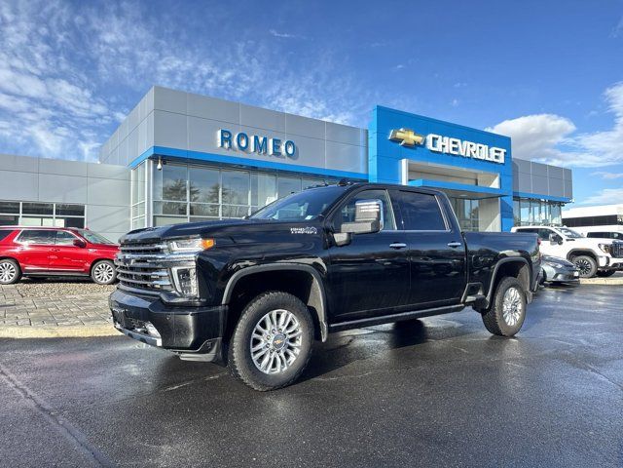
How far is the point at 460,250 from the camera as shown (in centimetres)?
591

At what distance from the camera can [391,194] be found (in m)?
5.58

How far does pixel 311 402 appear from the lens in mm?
4012

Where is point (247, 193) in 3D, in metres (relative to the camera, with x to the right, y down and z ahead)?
(-3.01, -1.91, 21.77)

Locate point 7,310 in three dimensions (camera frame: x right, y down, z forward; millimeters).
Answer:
(-5403, 1357, 8188)

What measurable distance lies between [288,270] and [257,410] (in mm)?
1267

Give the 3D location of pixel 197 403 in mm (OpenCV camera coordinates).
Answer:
(-992, 1464, 3996)

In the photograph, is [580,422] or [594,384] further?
[594,384]

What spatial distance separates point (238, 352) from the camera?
402 cm

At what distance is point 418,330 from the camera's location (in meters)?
7.19

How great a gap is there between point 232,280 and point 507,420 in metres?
2.50

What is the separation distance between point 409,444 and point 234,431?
49.9 inches

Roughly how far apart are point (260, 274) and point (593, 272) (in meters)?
15.8

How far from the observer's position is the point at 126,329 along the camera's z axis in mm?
4395

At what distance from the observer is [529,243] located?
23.0ft

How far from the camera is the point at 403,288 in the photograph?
518 centimetres

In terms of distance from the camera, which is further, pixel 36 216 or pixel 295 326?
pixel 36 216

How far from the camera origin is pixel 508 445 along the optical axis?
3.19 meters

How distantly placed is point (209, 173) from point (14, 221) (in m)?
8.46

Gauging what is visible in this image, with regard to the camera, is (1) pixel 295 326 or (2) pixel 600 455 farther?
(1) pixel 295 326

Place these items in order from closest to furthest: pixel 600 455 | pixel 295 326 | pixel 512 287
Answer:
1. pixel 600 455
2. pixel 295 326
3. pixel 512 287

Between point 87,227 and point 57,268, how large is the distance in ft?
26.6

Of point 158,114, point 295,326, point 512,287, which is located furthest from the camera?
point 158,114
